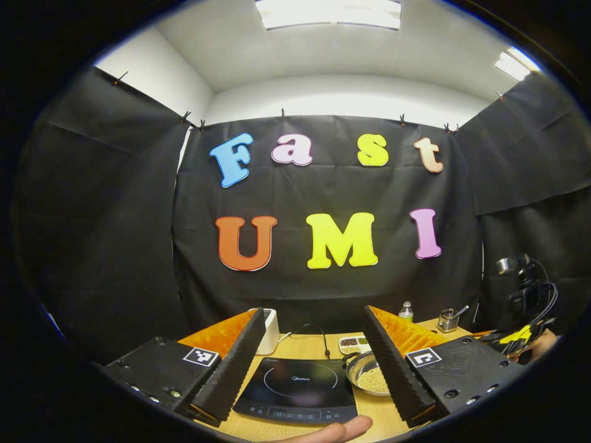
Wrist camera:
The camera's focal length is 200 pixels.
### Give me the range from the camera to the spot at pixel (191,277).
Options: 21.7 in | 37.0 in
37.0 in

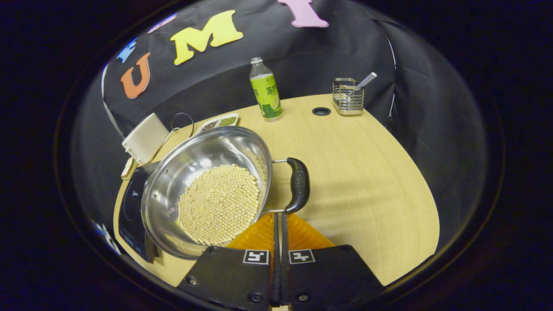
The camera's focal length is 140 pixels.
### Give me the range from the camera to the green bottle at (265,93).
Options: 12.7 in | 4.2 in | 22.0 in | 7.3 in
12.7 in

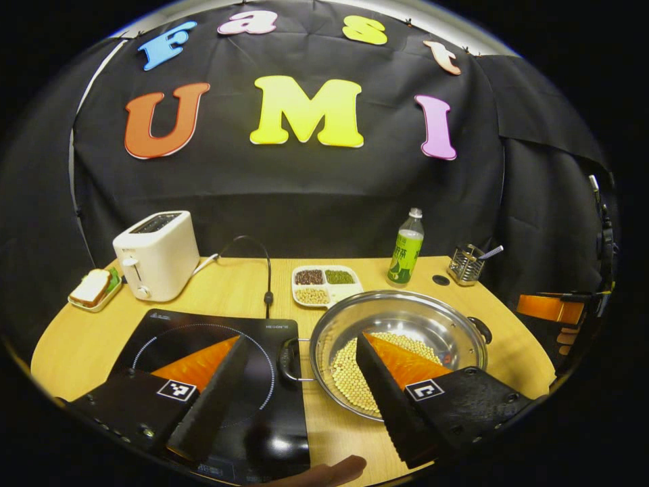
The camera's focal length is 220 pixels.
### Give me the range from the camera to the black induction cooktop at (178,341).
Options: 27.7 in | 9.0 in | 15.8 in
9.0 in

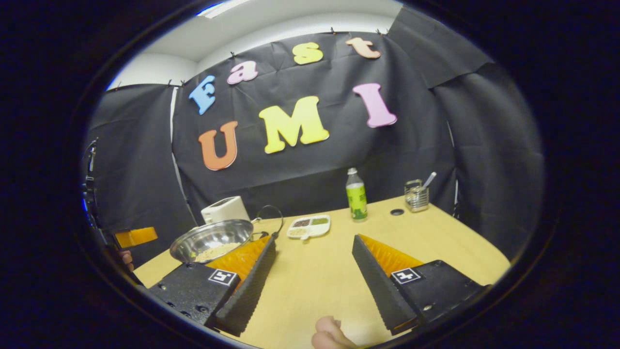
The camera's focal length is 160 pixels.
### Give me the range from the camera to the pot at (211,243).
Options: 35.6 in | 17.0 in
17.0 in

